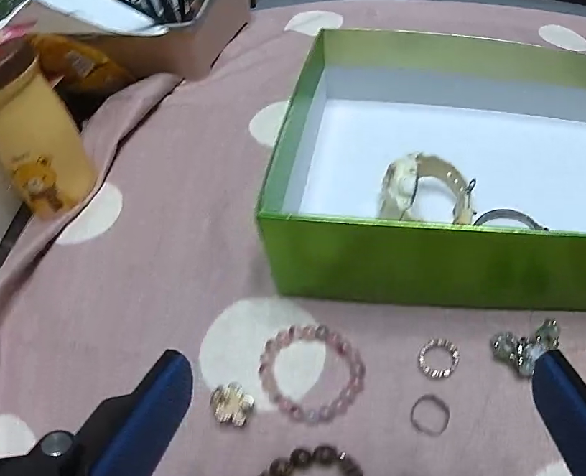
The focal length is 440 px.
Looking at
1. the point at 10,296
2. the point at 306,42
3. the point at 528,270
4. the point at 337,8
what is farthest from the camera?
the point at 337,8

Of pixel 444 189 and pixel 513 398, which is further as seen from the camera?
pixel 444 189

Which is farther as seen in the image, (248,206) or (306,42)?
(306,42)

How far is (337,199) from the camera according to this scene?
1.007ft

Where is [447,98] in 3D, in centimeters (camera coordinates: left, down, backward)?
(-13.3, -12.3, -35.6)

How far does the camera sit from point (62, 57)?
0.35 metres

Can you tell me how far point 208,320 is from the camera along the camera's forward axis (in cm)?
26.1

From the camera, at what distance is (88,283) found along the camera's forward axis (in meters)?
0.29

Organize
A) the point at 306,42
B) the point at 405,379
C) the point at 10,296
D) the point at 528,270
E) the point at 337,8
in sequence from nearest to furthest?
the point at 528,270 < the point at 405,379 < the point at 10,296 < the point at 306,42 < the point at 337,8

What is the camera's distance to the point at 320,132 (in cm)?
35.6

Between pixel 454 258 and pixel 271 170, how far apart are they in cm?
10.3

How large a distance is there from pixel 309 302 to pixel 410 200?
0.282 feet

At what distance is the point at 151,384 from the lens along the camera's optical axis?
95 millimetres

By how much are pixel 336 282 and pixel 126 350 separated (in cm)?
13.6

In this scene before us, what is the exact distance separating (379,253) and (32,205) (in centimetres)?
29.0

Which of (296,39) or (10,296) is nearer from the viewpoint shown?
(10,296)

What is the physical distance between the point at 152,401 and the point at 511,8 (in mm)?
641

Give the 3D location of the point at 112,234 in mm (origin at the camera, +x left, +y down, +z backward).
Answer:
(138, -2, -316)

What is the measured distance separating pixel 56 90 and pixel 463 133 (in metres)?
0.40

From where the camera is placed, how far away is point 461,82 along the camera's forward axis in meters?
0.34

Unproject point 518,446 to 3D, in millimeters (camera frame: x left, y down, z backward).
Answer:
(-113, 110, -188)

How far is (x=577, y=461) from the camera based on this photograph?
0.07 meters

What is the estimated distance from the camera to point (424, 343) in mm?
235
